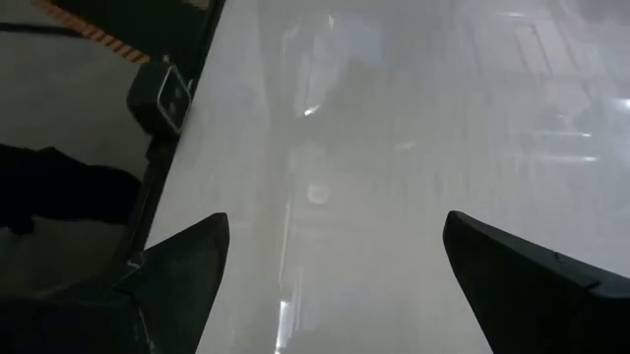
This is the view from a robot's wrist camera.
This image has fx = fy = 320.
Query: Find the distance between pixel <259, 243> and the camera. Give it in inches. Answer in JSON.
Result: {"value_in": 9.5}
Query: For this image, determine the depth of pixel <489, 273>. Give it in inches. Answer in JSON.
Result: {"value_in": 3.3}
Query: Depth reading at pixel <423, 287> (inches)? Answer in JSON.
Result: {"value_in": 9.0}
